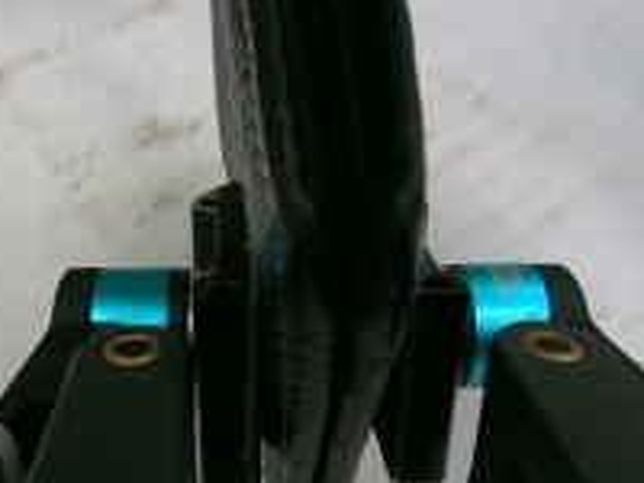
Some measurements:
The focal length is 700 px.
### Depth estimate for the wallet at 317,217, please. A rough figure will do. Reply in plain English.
I'd say 0.06 metres.

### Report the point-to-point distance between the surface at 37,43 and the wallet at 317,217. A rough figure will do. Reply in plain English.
~0.23 metres

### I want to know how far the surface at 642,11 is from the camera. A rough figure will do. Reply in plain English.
Maybe 0.25 metres.

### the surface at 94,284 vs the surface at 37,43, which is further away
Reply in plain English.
The surface at 37,43 is deeper.

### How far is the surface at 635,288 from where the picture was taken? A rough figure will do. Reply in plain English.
The camera is 0.18 metres from the surface at 635,288.

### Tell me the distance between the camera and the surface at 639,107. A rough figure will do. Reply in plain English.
About 0.22 metres.

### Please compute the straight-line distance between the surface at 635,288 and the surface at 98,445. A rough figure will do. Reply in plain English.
Roughly 0.15 metres.

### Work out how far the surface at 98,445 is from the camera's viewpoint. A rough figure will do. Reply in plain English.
About 0.06 metres from the camera.

